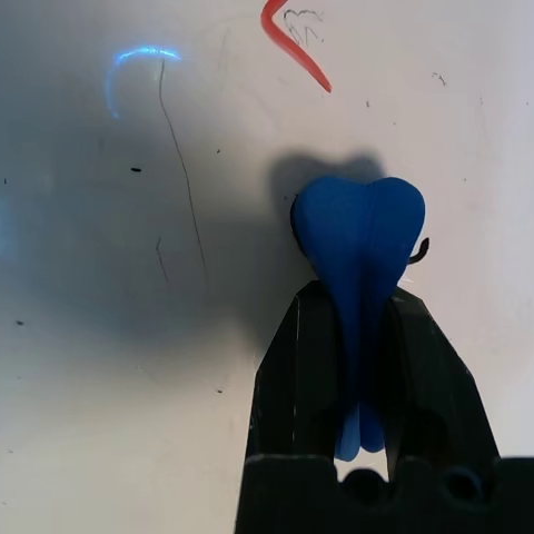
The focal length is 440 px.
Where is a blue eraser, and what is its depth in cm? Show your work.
Pixel: (362, 234)
Opposite edges: (358, 181), (358, 450)
Apparent size = 450 - 181 = 269 px
Physical size ≈ 6.8 cm
Depth = focal length * physical size / apparent size = 440 * 6.8 / 269 = 11.1 cm
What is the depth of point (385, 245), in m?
0.108
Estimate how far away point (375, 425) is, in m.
0.110
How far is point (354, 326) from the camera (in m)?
0.108
